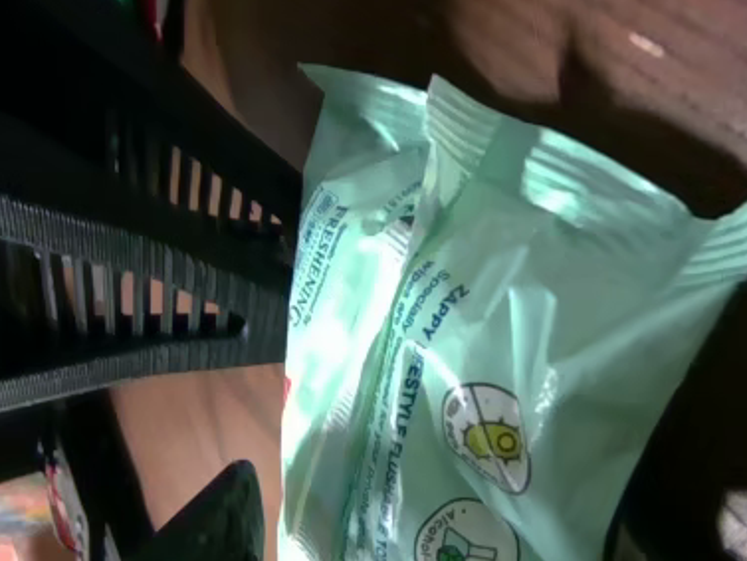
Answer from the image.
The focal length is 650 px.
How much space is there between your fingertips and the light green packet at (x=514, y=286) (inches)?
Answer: Looks like 1.6 inches.
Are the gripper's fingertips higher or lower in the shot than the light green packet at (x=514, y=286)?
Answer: The gripper's fingertips are lower in the shot.
